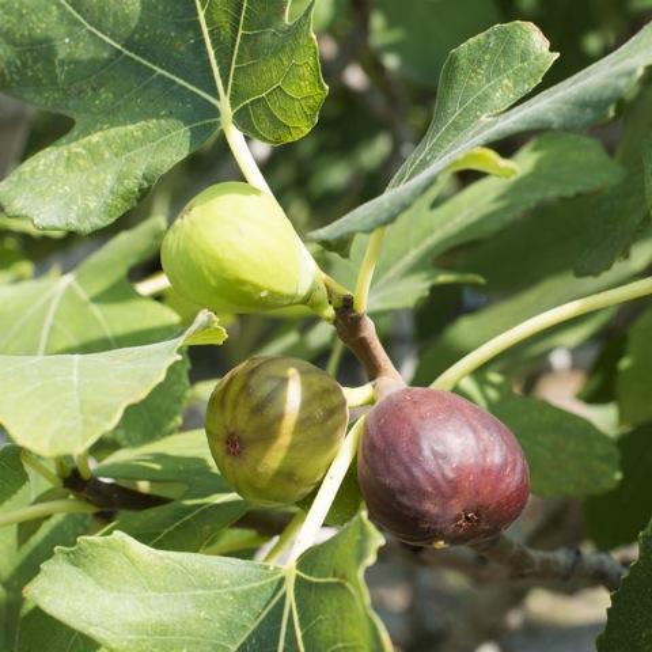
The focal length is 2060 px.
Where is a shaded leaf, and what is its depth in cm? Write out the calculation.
Position in the image: (476, 218)
Edges: (345, 283), (601, 147)
Apparent size = sqrt((601 - 345)^2 + (283 - 147)^2) = 290 px
Real size: about 11.1 cm
Depth = focal length * real size / apparent size = 2060 * 11.1 / 290 = 78.8 cm
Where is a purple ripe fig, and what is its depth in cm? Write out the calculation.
Position in the image: (440, 469)
Edges: (364, 429), (522, 510)
Apparent size = sqrt((522 - 364)^2 + (510 - 429)^2) = 178 px
Real size: about 4.7 cm
Depth = focal length * real size / apparent size = 2060 * 4.7 / 178 = 54.4 cm
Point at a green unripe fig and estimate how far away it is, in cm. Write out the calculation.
Position in the image: (241, 254)
Edges: (174, 223), (332, 307)
Apparent size = sqrt((332 - 174)^2 + (307 - 223)^2) = 179 px
Real size: about 4.8 cm
Depth = focal length * real size / apparent size = 2060 * 4.8 / 179 = 55.2 cm
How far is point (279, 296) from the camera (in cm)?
55.9
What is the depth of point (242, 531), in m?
0.687
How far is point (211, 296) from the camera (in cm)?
55.6
